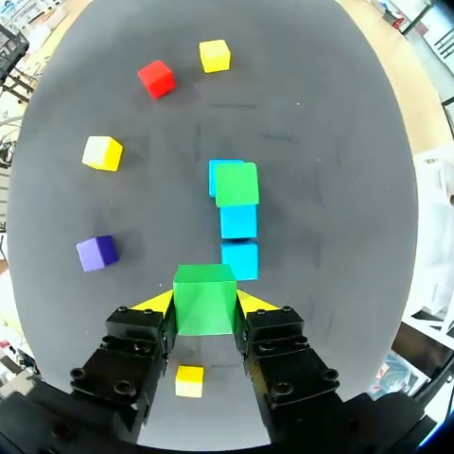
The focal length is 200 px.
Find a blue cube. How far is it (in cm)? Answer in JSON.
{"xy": [240, 255], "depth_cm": 16.4}
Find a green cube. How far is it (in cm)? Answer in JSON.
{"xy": [202, 288], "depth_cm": 8.6}
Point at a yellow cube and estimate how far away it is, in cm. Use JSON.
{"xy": [216, 56], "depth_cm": 16.9}
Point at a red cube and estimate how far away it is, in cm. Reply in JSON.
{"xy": [156, 76], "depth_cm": 16.8}
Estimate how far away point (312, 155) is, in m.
0.190
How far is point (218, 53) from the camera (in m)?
0.167
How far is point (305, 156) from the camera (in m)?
0.191
